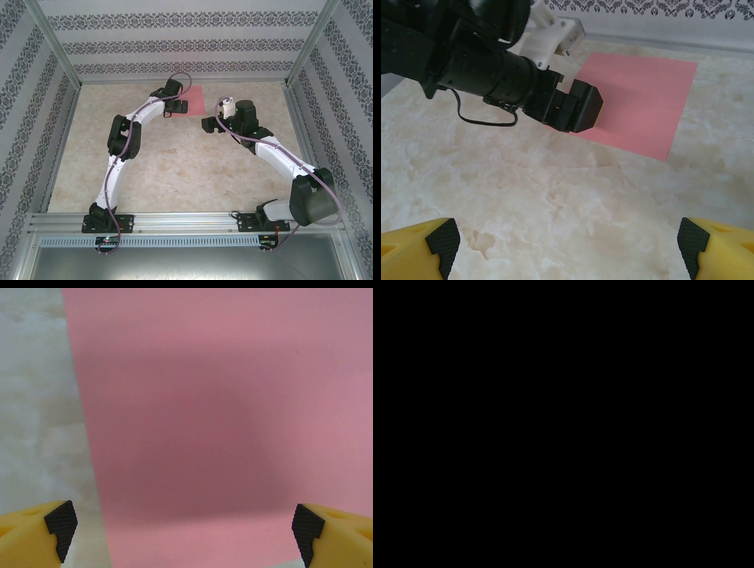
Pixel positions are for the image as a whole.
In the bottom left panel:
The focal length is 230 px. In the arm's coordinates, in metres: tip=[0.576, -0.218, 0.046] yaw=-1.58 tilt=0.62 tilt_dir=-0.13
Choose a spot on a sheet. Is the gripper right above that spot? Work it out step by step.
Sheet: at (221, 417)
Going straight down, the gripper lands at: (180, 504)
Error right in the image ≈ 0.022 m
Error up in the image ≈ 0.046 m
Image right, in the arm's axes = (cos(yaw), sin(yaw)) = (cos(-1.58), sin(-1.58)) = (-0.009, -1.000)
Image up, in the arm's axes = (-sin(yaw), cos(yaw)) = (1.000, -0.009)
Move = error right × image right + error up × image up = 0.022 × (-0.009, -1.000) + 0.046 × (1.000, -0.009) = (0.046, -0.022) m
New position = tip + move = (0.576, -0.218) + (0.046, -0.022) = (0.622, -0.240) m
Distance to move = √(0.046² + (-0.022)²) = 0.051 m
Lined up (within 0.02 m)? 0.051 ≥ 0.02, so no
